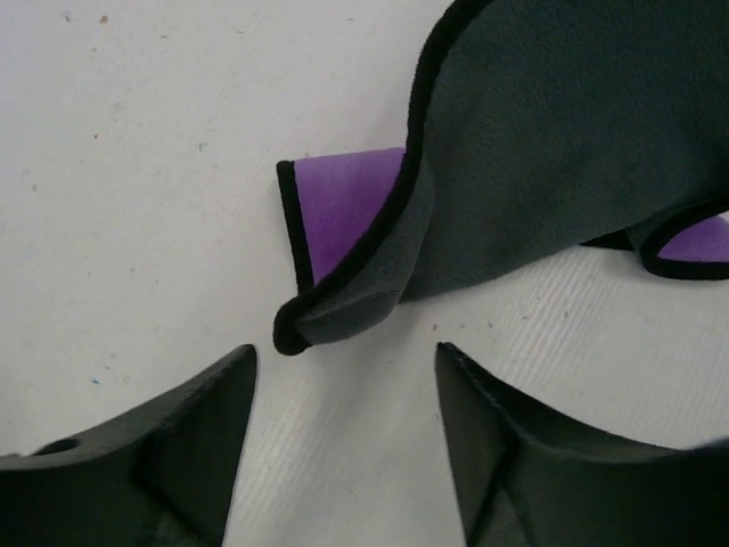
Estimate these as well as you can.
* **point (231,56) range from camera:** 0.298 m
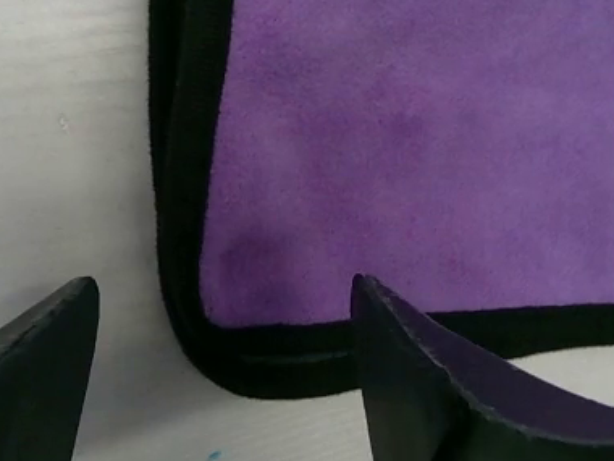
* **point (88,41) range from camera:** 0.156 m
